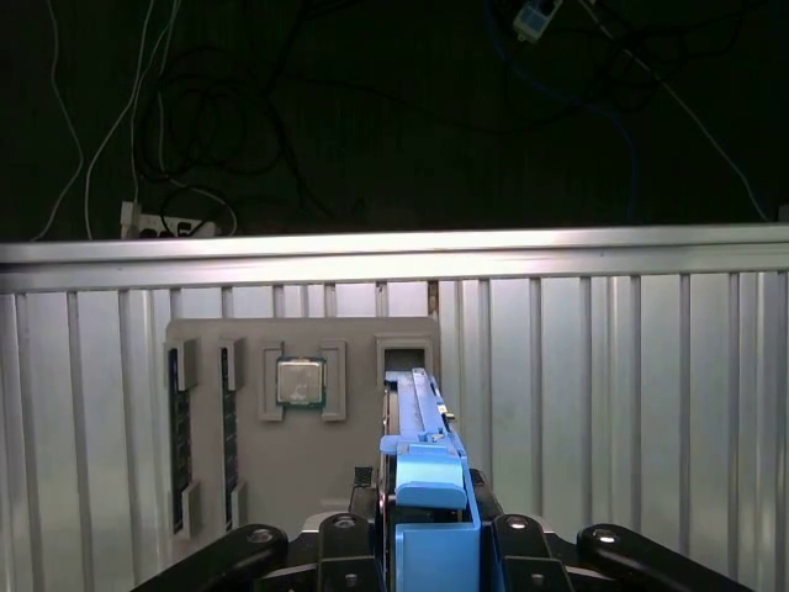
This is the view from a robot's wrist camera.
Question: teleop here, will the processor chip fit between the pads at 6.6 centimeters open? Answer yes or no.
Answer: Yes.

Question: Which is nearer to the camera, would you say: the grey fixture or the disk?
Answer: I'd say the disk.

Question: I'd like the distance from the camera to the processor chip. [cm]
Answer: Around 35.9 centimeters.

